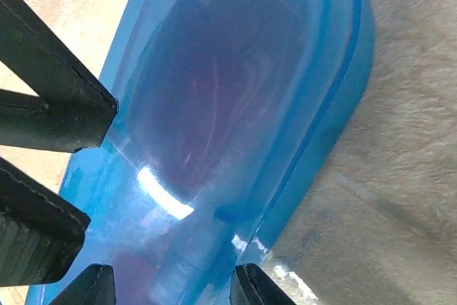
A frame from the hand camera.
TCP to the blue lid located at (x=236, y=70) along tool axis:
4 centimeters.
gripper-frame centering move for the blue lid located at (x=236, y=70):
2 centimeters right, then 4 centimeters up.
